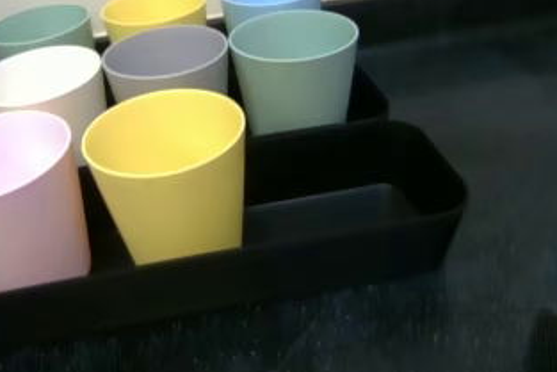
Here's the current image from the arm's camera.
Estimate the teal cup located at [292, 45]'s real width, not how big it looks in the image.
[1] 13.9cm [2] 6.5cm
2
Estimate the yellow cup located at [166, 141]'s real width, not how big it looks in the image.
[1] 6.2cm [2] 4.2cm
1
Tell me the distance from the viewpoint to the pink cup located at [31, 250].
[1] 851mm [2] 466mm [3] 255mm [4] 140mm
3
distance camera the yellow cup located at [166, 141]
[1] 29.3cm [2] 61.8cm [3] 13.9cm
1
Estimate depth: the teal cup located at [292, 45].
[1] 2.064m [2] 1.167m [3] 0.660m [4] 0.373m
4
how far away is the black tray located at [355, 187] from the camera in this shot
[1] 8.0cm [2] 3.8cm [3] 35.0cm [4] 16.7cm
3
